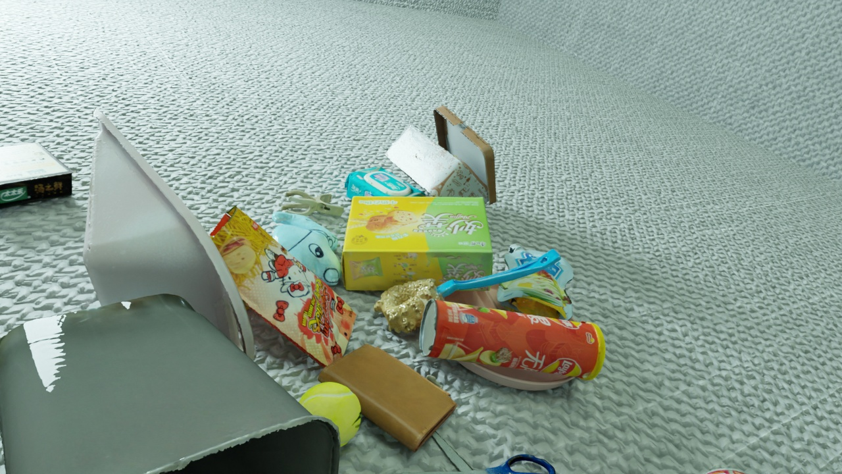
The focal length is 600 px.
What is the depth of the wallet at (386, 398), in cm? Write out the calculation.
Edge pixels: (336, 359), (436, 429)
True span parallel to the image plane ≈ 13.6 cm
Apparent span = √((436 - 336)² + (429 - 359)²) = 122 px
Depth = focal length × true span / apparent span = 600 × 13.6 / 122 = 66.9 cm
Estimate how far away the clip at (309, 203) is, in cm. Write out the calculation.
Edge pixels: (283, 204), (343, 211)
True span parallel to the image plane ≈ 10.1 cm
Apparent span = √((343 - 283)² + (211 - 204)²) = 60 px
Depth = focal length × true span / apparent span = 600 × 10.1 / 60 = 101.0 cm
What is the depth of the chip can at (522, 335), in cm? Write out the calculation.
Edge pixels: (421, 326), (604, 354)
True span parallel to the image plane ≈ 22.5 cm
Apparent span = √((604 - 421)² + (354 - 326)²) = 185 px
Depth = focal length × true span / apparent span = 600 × 22.5 / 185 = 73.0 cm
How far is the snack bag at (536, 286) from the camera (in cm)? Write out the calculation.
Edge pixels: (497, 292), (572, 306)
True span parallel to the image plane ≈ 11.5 cm
Apparent span = √((572 - 497)² + (306 - 292)²) = 76 px
Depth = focal length × true span / apparent span = 600 × 11.5 / 76 = 90.8 cm
